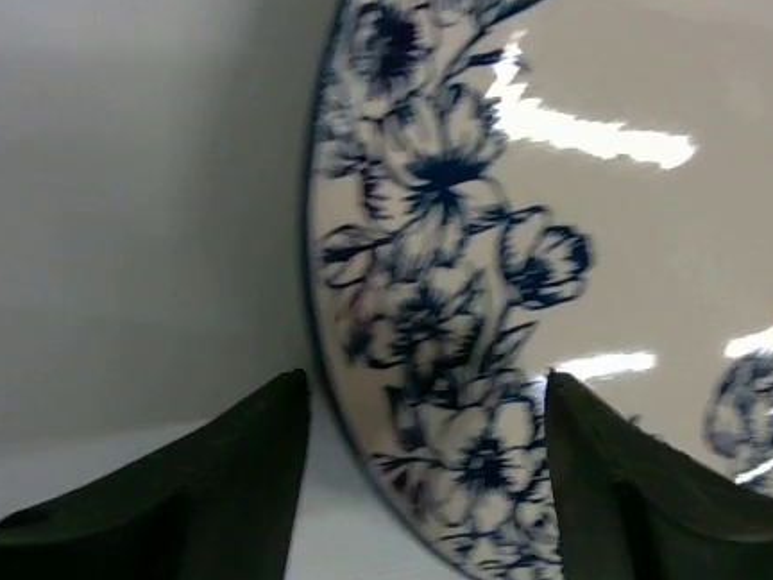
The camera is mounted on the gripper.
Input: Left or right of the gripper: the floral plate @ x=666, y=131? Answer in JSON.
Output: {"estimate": "right"}
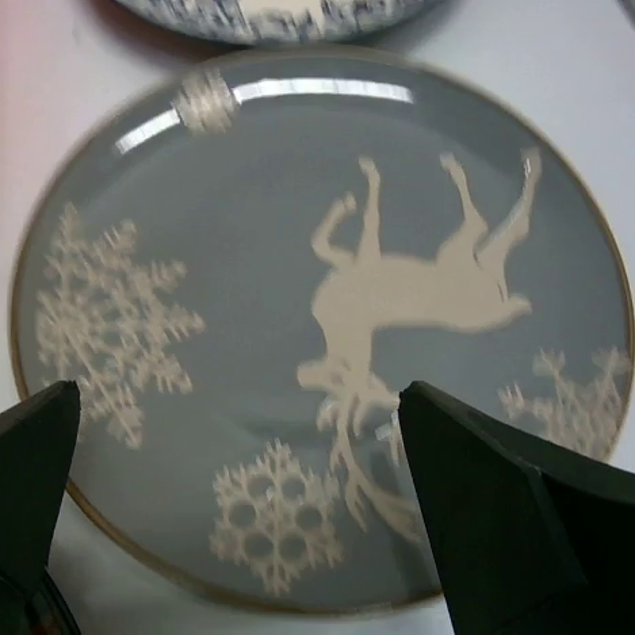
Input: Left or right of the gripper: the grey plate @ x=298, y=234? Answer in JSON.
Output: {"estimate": "right"}
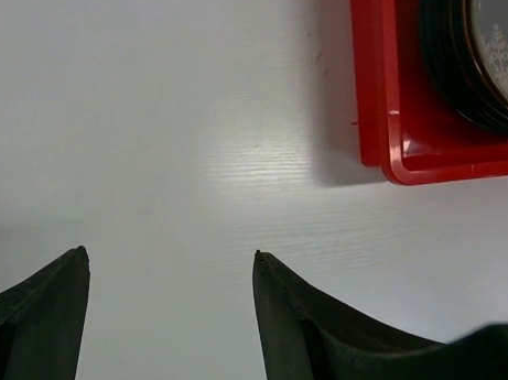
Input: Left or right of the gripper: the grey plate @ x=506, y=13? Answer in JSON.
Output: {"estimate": "right"}
